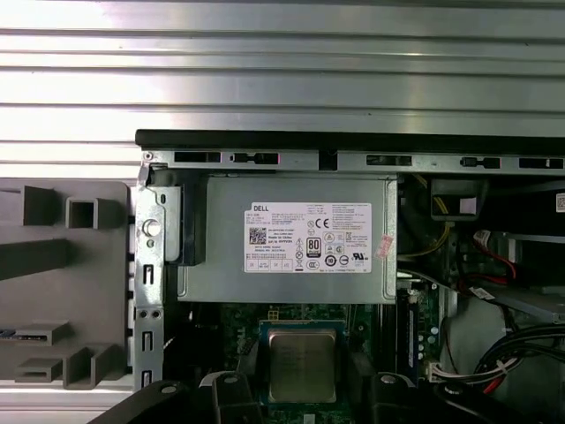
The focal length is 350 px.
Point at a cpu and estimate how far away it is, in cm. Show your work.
Pixel: (301, 360)
Edges: (302, 331), (302, 403)
Size in pixels = 403 − 331 = 72 px
Physical size ≈ 3.2 cm
Depth = focal length × physical size ÷ size in pixels = 350 × 3.2 ÷ 72 = 15.6 cm
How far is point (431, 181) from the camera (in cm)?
21.7
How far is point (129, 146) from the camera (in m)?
0.371
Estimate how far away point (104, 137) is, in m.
0.371
